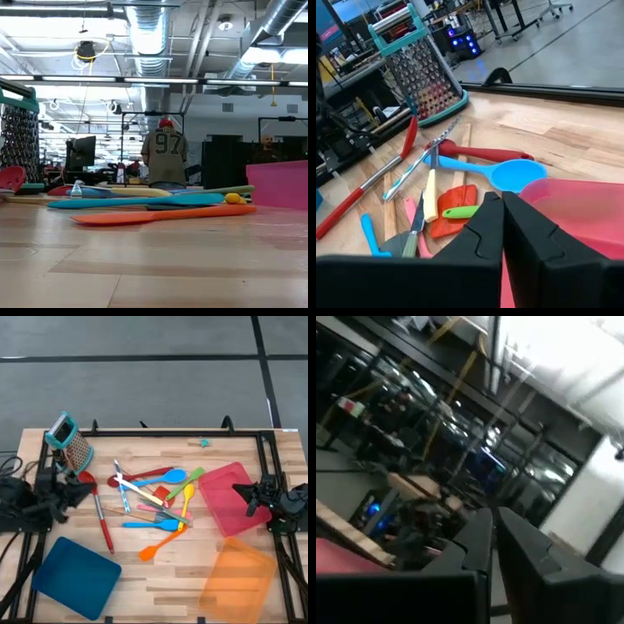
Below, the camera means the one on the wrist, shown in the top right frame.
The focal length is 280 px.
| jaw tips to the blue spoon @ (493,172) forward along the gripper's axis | 10.0 in |
